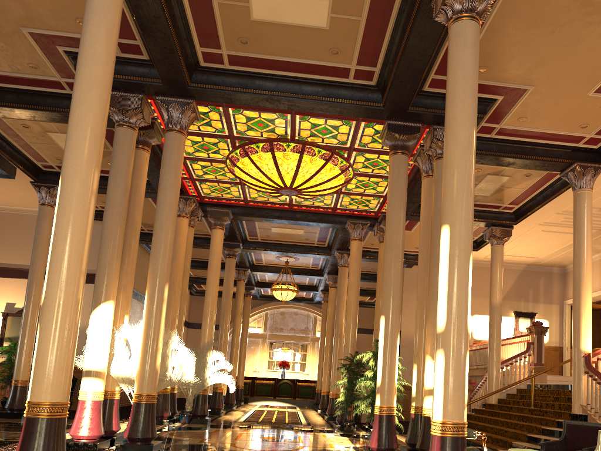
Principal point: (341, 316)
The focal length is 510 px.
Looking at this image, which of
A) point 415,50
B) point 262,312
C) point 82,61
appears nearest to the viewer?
point 82,61

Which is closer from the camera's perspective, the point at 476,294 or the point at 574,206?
the point at 574,206

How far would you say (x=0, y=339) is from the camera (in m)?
15.8

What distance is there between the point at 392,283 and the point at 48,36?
659 centimetres

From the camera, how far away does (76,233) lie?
4.98m

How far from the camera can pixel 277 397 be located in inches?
1060

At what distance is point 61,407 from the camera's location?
190 inches

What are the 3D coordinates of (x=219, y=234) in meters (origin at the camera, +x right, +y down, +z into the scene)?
(-3.42, -2.28, 14.22)

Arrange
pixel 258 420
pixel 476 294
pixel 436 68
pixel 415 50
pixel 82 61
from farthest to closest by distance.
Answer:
pixel 476 294 → pixel 258 420 → pixel 436 68 → pixel 415 50 → pixel 82 61

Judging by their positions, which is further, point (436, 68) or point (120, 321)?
point (120, 321)

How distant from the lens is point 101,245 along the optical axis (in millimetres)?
8357

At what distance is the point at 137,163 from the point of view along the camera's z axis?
30.8 ft

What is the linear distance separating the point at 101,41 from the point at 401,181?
518 centimetres

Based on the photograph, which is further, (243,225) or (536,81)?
(243,225)

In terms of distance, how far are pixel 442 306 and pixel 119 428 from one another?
6.43 m

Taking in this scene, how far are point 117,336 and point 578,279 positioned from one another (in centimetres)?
867

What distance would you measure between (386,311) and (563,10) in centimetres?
487

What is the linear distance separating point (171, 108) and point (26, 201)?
9938mm

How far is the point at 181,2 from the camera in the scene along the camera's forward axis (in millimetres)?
6835

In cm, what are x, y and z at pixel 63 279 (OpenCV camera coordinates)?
(-267, -36, 489)

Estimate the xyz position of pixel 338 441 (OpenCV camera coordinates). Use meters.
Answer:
(0.00, 2.72, 11.05)

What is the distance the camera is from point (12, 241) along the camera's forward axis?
1630 cm

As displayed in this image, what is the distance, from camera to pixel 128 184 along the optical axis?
8629 mm
